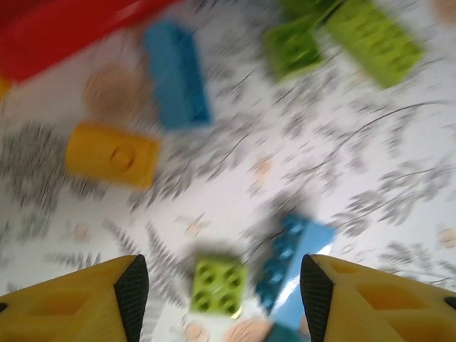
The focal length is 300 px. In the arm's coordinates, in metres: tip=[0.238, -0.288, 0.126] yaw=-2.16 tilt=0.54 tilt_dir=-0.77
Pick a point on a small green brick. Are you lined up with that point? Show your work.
Small green brick: at (218, 284)
Spot straight below the gripper: (205, 223)
Error right in the image ≈ 0.006 m
Error up in the image ≈ -0.034 m
Image right, in the arm's axes = (cos(yaw), sin(yaw)) = (cos(-2.16), sin(-2.16)) = (-0.556, -0.831)
Image up, in the arm's axes = (-sin(yaw), cos(yaw)) = (0.831, -0.556)
Move = error right · image right + error up · image up = 0.006 · (-0.556, -0.831) + (-0.034) · (0.831, -0.556) = (-0.032, 0.014) m
New position = tip + move = (0.238, -0.288) + (-0.032, 0.014) = (0.206, -0.274) m
Length of the move = √((-0.032)² + 0.014²) = 0.035 m
Lined up (within 0.02 m)? 0.035 ≥ 0.02, so no
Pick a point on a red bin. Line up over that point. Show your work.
Red bin: at (69, 12)
Spot straight below the gripper: (205, 223)
Error right in the image ≈ -0.074 m
Error up in the image ≈ 0.119 m
Image right, in the arm's axes = (cos(yaw), sin(yaw)) = (cos(-2.16), sin(-2.16)) = (-0.556, -0.831)
Image up, in the arm's axes = (-sin(yaw), cos(yaw)) = (0.831, -0.556)
Move = error right · image right + error up · image up = -0.074 · (-0.556, -0.831) + 0.119 · (0.831, -0.556) = (0.140, -0.005) m
New position = tip + move = (0.238, -0.288) + (0.140, -0.005) = (0.378, -0.293) m
Length of the move = √(0.140² + (-0.005)²) = 0.140 m
Lined up to begin with (within 0.02 m)? 0.140 ≥ 0.02, so no
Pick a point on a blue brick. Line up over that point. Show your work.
Blue brick: at (293, 263)
Spot straight below the gripper: (205, 223)
Error right in the image ≈ 0.049 m
Error up in the image ≈ -0.020 m
Image right, in the arm's axes = (cos(yaw), sin(yaw)) = (cos(-2.16), sin(-2.16)) = (-0.556, -0.831)
Image up, in the arm's axes = (-sin(yaw), cos(yaw)) = (0.831, -0.556)
Move = error right · image right + error up · image up = 0.049 · (-0.556, -0.831) + (-0.020) · (0.831, -0.556) = (-0.044, -0.030) m
New position = tip + move = (0.238, -0.288) + (-0.044, -0.030) = (0.194, -0.318) m
Length of the move = √((-0.044)² + (-0.030)²) = 0.053 m
Lined up to begin with (within 0.02 m)? 0.053 ≥ 0.02, so no
